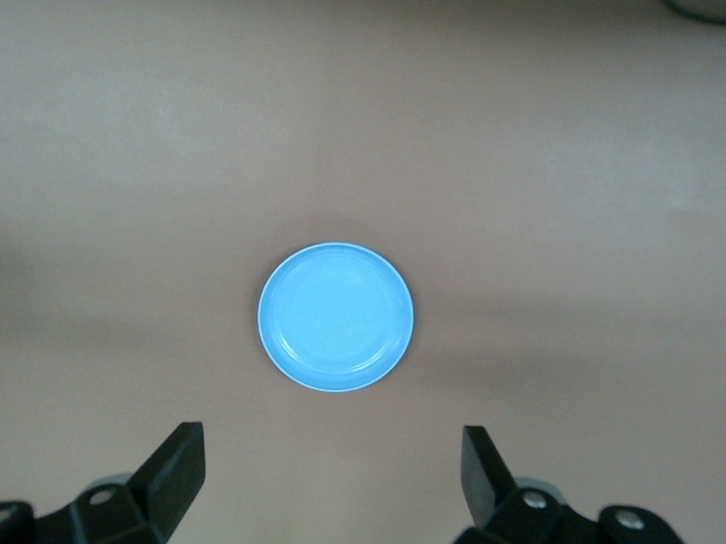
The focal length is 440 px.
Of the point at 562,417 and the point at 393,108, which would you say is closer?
the point at 393,108

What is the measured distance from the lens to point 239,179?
1.798 feet

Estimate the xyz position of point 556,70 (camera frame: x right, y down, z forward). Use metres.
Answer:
(0.234, -0.250, 0.535)

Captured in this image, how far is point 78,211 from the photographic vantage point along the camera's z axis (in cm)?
54.9

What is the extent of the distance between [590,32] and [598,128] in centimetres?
11.4

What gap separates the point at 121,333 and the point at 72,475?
0.223 m

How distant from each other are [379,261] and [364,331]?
95 millimetres

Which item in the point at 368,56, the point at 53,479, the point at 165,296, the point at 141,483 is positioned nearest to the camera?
the point at 141,483

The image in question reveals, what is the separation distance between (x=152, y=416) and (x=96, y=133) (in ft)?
1.233

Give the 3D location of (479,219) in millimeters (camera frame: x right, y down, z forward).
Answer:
(145, -70, 563)

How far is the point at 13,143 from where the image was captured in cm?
53.1

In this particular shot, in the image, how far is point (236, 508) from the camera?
0.618 m

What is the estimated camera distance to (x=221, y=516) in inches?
24.42

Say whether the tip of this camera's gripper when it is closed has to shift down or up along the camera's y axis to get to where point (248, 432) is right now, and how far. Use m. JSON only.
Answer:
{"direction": "down", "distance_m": 0.159}

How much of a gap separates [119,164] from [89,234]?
3.84 inches

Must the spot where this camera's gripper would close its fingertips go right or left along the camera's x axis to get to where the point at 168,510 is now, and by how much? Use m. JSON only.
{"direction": "left", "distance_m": 0.045}

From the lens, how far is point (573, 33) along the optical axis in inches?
20.79

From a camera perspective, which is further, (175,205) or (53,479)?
(53,479)

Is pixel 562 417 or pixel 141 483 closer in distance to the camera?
pixel 141 483

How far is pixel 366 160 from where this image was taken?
0.548 meters

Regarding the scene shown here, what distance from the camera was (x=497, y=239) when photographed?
0.568 metres

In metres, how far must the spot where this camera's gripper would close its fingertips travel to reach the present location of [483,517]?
0.063

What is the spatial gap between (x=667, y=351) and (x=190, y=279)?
2.123ft

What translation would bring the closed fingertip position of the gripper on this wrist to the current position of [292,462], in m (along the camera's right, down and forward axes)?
(-0.092, 0.204, 0.445)

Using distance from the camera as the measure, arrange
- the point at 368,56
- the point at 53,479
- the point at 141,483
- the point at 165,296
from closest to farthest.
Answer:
the point at 141,483, the point at 368,56, the point at 165,296, the point at 53,479

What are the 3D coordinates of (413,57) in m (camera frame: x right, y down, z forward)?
(0.058, -0.262, 0.528)

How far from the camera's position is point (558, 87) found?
1.766 feet
